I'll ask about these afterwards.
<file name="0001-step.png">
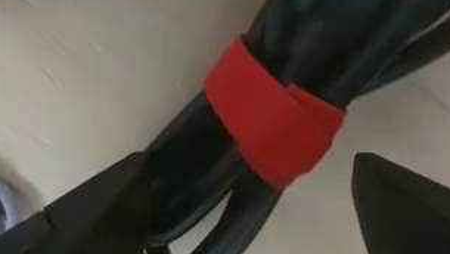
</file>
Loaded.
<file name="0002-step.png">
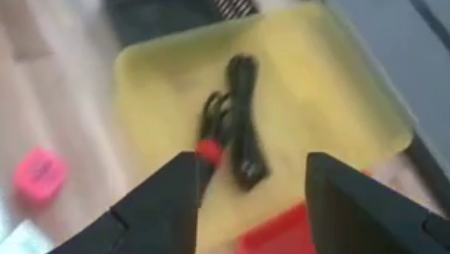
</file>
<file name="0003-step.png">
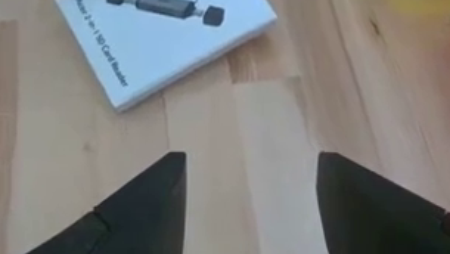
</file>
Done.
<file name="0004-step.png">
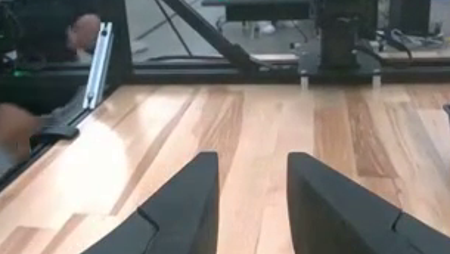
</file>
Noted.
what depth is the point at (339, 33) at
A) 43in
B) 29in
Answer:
B)
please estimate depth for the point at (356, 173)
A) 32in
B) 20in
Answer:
B)
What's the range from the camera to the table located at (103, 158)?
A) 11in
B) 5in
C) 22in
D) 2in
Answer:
C)
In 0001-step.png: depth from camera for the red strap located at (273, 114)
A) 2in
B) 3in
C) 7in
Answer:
B)
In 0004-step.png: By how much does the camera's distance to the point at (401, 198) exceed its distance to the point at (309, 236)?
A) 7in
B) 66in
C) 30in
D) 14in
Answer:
D)
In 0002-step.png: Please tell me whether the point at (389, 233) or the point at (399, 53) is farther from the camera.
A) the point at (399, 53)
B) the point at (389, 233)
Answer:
A)
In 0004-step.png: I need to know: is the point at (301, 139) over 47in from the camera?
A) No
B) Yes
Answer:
A)
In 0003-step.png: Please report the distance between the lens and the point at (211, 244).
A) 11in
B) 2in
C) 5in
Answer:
A)
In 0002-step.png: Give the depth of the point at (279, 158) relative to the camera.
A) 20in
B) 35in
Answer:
A)
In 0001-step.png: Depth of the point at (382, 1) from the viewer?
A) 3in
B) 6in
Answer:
A)
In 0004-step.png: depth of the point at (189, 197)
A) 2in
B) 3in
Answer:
B)
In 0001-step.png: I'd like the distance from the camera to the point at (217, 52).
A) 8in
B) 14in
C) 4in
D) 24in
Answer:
C)
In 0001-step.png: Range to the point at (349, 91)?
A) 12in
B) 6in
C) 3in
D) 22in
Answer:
C)
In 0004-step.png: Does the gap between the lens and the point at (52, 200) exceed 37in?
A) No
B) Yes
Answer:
A)
